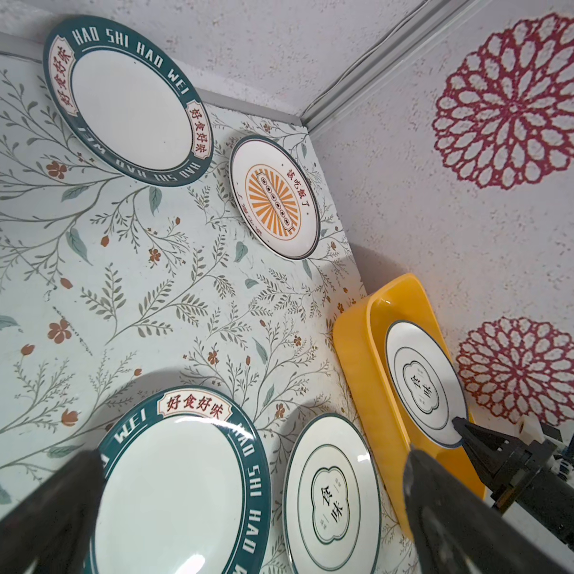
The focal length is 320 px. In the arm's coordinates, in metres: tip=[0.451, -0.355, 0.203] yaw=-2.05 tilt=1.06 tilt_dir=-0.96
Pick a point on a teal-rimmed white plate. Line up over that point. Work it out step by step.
Teal-rimmed white plate: pixel (331, 497)
Spot straight below the gripper: (71, 452)
Gap right in the picture ≈ 0.298 m
Gap up in the picture ≈ -0.054 m
Picture right, in the arm's axes = (cos(yaw), sin(yaw)) = (cos(-2.05), sin(-2.05)) = (-0.461, -0.887)
Picture up, in the arm's axes = (-sin(yaw), cos(yaw)) = (0.887, -0.461)
Move = gap right · picture right + gap up · picture up = 0.298 · (-0.461, -0.887) + (-0.054) · (0.887, -0.461) = (-0.185, -0.239) m
Goal = tip + move = (0.451, -0.355) + (-0.185, -0.239) = (0.266, -0.594) m
Distance to move = √((-0.185)² + (-0.239)²) = 0.302 m
Already lined up (within 0.02 m)? 0.302 ≥ 0.02, so no
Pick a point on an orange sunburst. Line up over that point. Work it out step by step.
Orange sunburst: pixel (274, 202)
Spot straight below the gripper: (71, 452)
Gap right in the picture ≈ 0.205 m
Gap up in the picture ≈ 0.304 m
Picture right, in the arm's axes = (cos(yaw), sin(yaw)) = (cos(-2.05), sin(-2.05)) = (-0.461, -0.887)
Picture up, in the arm's axes = (-sin(yaw), cos(yaw)) = (0.887, -0.461)
Move = gap right · picture right + gap up · picture up = 0.205 · (-0.461, -0.887) + 0.304 · (0.887, -0.461) = (0.175, -0.322) m
Goal = tip + move = (0.451, -0.355) + (0.175, -0.322) = (0.626, -0.677) m
Distance to move = √(0.175² + (-0.322)²) = 0.366 m
Already lined up (within 0.02 m)? 0.366 ≥ 0.02, so no
